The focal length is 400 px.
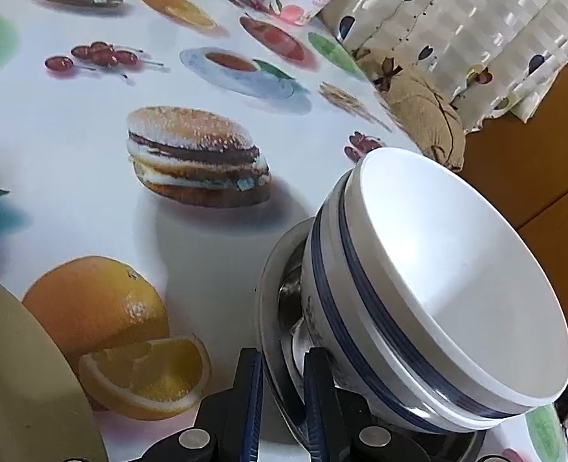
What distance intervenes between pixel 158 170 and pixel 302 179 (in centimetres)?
10.7

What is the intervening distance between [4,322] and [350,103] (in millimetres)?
391

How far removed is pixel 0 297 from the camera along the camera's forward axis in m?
0.098

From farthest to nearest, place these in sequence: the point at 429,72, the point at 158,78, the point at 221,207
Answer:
the point at 429,72, the point at 158,78, the point at 221,207

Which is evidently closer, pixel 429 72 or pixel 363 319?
pixel 363 319

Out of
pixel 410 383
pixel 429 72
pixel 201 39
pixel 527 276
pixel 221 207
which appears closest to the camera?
pixel 410 383

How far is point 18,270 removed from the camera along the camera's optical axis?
134mm

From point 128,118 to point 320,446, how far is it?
20.6cm

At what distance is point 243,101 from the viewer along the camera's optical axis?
29.4 centimetres

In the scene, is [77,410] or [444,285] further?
[444,285]

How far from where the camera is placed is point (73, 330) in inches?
5.32

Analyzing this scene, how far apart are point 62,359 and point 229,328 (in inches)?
3.46

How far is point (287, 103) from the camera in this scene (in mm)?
331

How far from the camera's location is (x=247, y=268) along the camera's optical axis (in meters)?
0.203

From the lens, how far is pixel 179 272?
179 mm

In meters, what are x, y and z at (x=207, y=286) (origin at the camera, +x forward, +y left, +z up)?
(0.183, 0.036, -0.026)

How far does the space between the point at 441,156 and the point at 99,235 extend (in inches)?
27.13

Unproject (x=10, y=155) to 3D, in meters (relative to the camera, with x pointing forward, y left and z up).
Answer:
(0.157, 0.132, 0.039)

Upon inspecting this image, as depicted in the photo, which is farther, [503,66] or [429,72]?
[429,72]

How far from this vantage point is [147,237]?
0.589 feet

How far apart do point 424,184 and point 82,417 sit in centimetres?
15.2

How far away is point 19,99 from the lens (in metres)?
0.177

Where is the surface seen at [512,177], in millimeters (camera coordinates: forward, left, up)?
(953, -625, 155)
